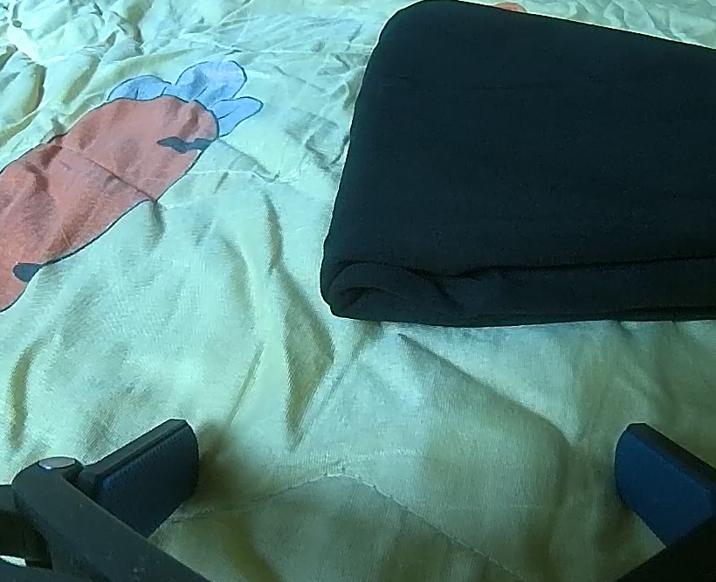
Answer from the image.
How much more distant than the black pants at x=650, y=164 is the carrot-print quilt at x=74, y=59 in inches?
6.1 inches
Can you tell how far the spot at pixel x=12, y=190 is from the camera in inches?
9.7 inches
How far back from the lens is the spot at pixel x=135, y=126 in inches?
11.3 inches
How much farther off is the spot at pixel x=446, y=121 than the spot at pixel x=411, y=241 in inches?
2.3 inches
